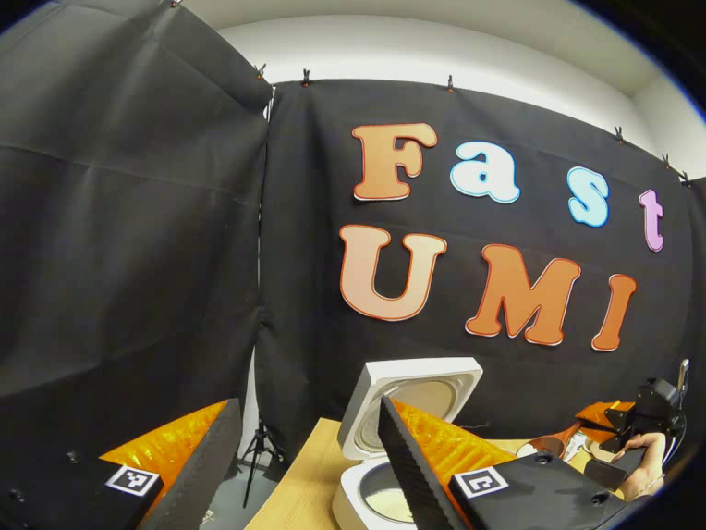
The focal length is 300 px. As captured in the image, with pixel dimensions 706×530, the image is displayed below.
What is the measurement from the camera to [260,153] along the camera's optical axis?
1094mm

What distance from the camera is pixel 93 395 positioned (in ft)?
1.141

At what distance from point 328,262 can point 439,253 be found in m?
0.403

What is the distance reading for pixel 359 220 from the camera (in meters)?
1.052

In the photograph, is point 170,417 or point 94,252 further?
point 170,417

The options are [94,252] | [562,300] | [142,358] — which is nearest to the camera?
[94,252]

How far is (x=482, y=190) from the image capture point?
3.087 ft

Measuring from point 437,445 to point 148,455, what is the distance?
4.55 inches

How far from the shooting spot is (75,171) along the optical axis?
1.031 ft

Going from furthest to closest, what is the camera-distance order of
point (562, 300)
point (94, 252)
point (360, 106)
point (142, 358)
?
point (360, 106) → point (562, 300) → point (142, 358) → point (94, 252)

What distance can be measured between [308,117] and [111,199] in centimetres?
96.8

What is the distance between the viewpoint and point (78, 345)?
0.332m

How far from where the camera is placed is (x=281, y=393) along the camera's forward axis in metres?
1.139

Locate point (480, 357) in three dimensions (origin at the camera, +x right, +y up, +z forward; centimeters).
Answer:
(44.3, -34.3, 89.8)

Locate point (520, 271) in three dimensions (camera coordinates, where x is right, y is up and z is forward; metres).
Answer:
(0.566, -0.014, 0.880)

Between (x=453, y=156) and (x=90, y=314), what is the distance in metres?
1.171

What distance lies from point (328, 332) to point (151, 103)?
102.3cm

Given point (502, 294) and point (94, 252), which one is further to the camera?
point (502, 294)

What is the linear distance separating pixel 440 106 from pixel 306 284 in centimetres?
98.4

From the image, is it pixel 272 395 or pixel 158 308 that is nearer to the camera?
pixel 158 308

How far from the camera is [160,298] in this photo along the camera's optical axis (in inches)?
22.79

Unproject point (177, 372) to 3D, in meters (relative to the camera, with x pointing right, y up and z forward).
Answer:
(-0.462, -0.324, 0.641)

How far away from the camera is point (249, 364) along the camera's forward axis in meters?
1.132
